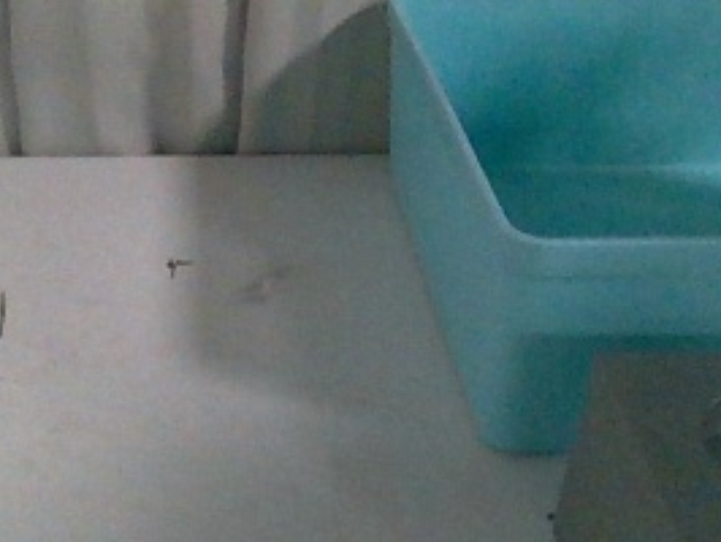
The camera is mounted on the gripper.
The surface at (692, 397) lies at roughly 0.34 m from the camera.
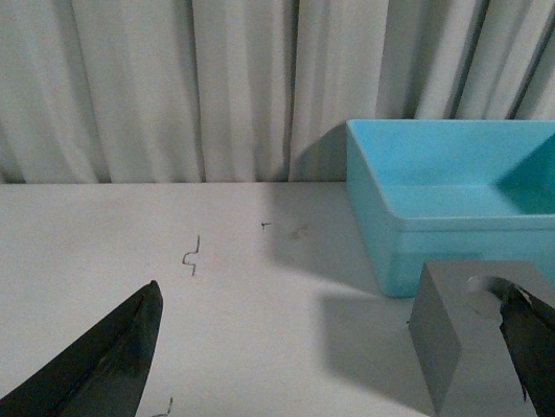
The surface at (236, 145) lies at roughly 0.58 m from the camera.
